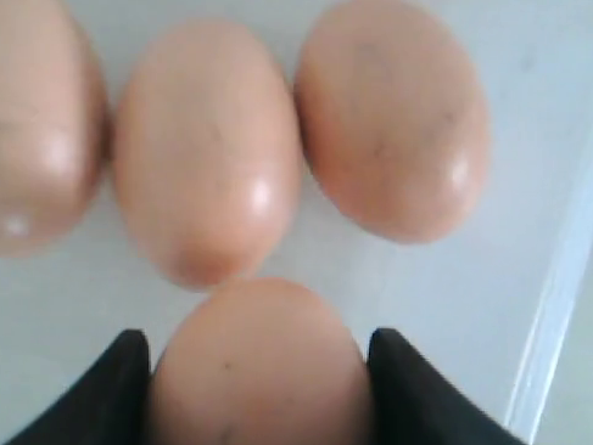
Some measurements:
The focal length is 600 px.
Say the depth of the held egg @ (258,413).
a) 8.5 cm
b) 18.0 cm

a

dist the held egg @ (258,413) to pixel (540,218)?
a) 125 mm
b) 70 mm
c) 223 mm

a

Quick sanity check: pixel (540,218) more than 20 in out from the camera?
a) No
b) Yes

a

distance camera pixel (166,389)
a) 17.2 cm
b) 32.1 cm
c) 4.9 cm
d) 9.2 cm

d

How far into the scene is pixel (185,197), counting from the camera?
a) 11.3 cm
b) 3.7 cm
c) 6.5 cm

a

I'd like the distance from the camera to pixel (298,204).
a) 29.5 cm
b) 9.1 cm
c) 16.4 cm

c

